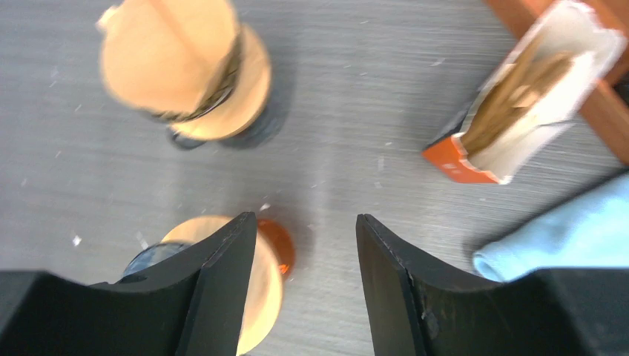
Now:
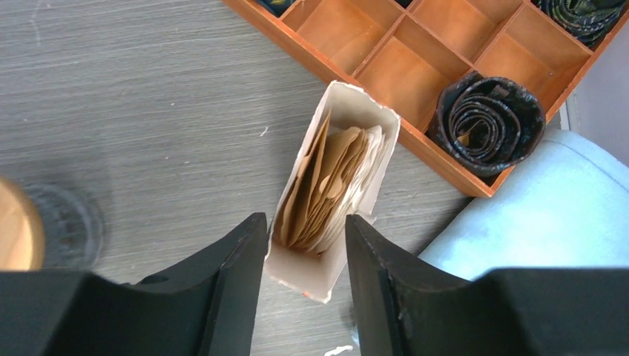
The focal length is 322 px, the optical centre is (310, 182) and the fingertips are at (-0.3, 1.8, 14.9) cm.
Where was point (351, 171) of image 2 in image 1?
[548, 87]
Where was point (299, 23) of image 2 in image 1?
out of view
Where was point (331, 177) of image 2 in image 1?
[528, 88]
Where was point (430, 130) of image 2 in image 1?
[622, 81]
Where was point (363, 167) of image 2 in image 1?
[561, 85]
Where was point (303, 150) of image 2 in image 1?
[511, 58]
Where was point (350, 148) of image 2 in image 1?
[555, 66]
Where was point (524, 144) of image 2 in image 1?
out of view
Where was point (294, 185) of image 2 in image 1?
[492, 89]
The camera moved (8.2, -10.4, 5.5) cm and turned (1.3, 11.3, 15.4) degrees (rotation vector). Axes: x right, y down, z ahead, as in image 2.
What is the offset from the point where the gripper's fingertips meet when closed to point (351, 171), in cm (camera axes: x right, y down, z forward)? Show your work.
In image 1: (548, 87)
Lens distortion: small
With the camera's turn undone = (548, 87) rotated by (-1.3, -11.3, -15.4) degrees = (433, 59)
Shift in y = 59 - 171 = -112 px
Pixels from centre = 59 - 182 = -123 px
Depth = (focal length * move down - pixels from centre * move ahead) / shift = (322 * (-10.4) - (-123) * 5.5) / (-112) = (-3348.8 - (-676.5)) / (-112) = -2672.3 / (-112) = 23.9 cm
Right of the camera = (x - centre x) * depth / focal length = (351 - 310) * 23.9 / 322 = 3.0 cm
Down from the camera = (y - centre y) * depth / focal length = (171 - 182) * 23.9 / 322 = -0.8 cm
Offset = (right, down, depth) - fingertips = (3.0, -0.8, 23.9) - (-0.3, 1.8, 14.9) = (3.3, -2.6, 9.0) cm
Would the fingertips close on that exact spot? no
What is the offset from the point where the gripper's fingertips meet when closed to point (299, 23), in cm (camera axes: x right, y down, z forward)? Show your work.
In image 1: out of view, so can't triangulate
Depth by eye ~ 33.3 cm
Right of the camera = (x - centre x) * depth / focal length = (299 - 310) * 33.3 / 322 = -1.1 cm
Down from the camera = (y - centre y) * depth / focal length = (23 - 182) * 33.3 / 322 = -16.4 cm
Offset = (right, down, depth) - fingertips = (-1.1, -16.4, 33.3) - (-0.3, 1.8, 14.9) = (-0.8, -18.2, 18.4) cm
Would the fingertips close on that exact spot? no
